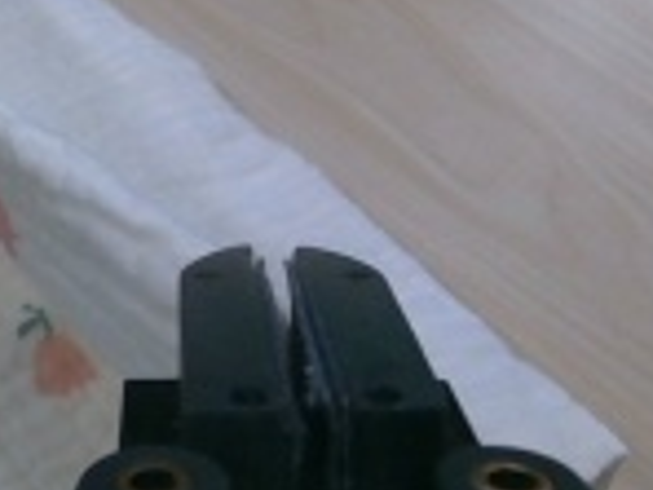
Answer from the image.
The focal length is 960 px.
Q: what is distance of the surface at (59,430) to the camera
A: Approximately 0.208 metres.
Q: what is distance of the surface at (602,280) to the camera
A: Approximately 0.237 metres.
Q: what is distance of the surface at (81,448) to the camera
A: Approximately 0.205 metres.
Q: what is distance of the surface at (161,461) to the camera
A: Approximately 0.071 metres.
